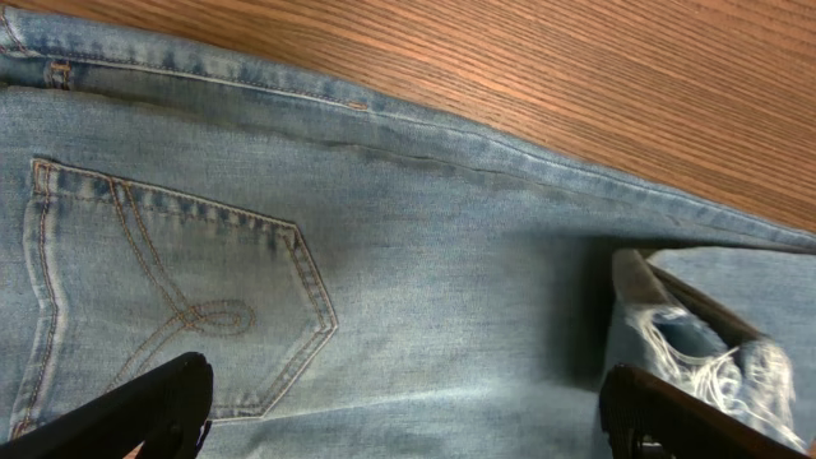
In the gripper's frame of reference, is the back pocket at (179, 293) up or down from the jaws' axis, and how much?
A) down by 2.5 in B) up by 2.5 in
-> A) down by 2.5 in
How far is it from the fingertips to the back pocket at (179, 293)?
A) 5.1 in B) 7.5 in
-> B) 7.5 in
